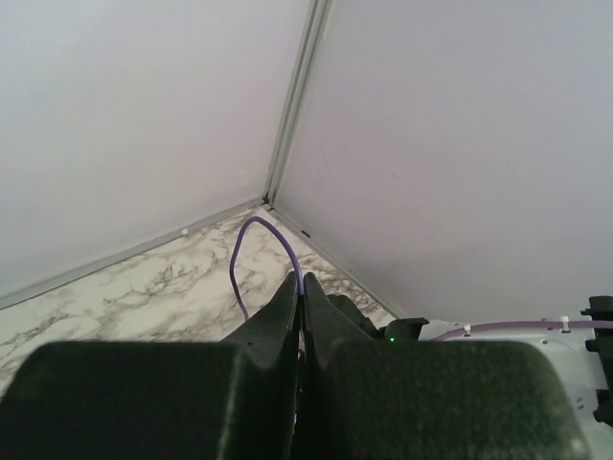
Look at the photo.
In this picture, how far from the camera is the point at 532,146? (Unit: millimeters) 636 mm
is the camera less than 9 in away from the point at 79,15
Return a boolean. False
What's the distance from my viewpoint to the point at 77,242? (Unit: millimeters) 721 mm
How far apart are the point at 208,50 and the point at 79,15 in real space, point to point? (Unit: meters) 0.223 m
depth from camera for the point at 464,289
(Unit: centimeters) 81.8 cm
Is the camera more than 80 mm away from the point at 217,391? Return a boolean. False
